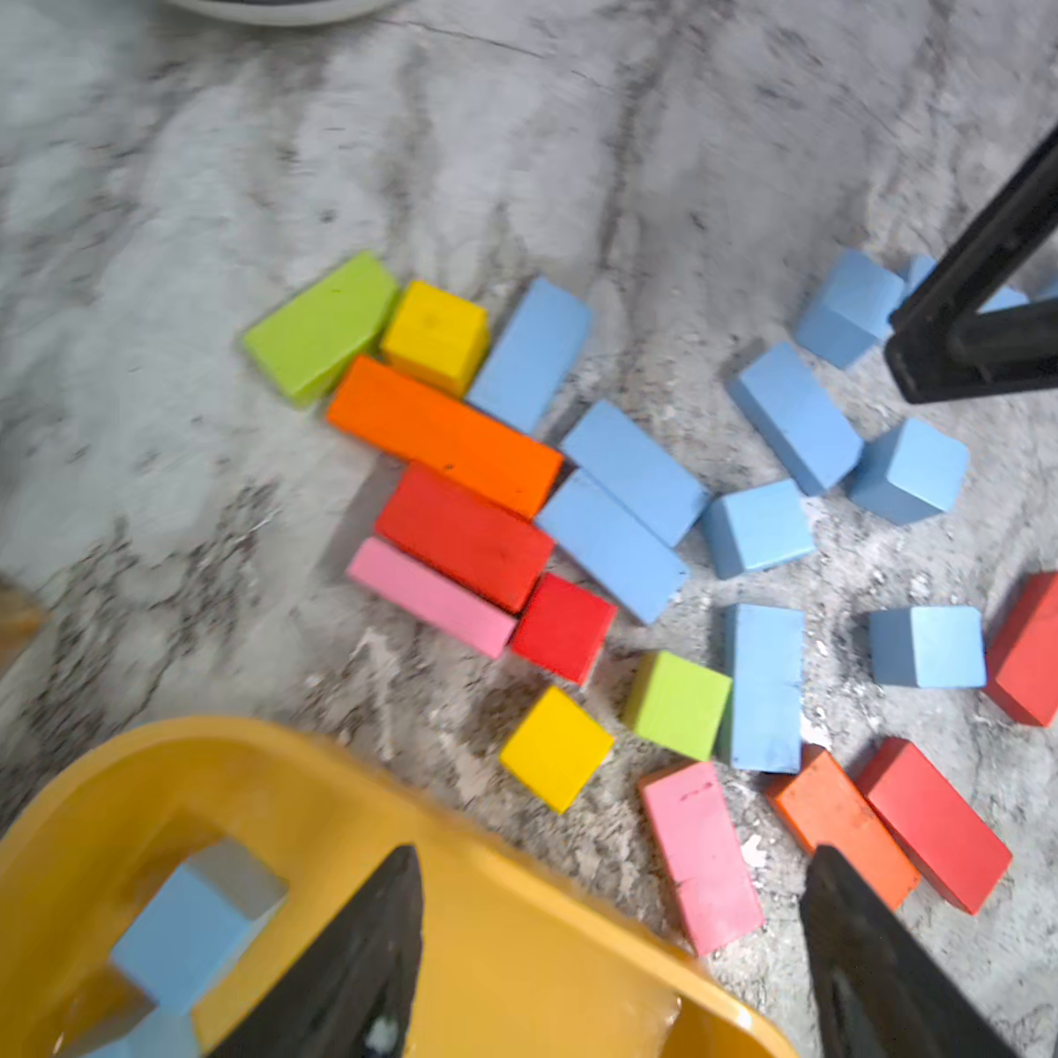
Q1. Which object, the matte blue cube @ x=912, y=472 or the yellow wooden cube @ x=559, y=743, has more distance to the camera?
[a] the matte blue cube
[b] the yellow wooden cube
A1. a

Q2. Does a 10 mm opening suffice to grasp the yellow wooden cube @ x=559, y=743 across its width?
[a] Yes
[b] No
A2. b

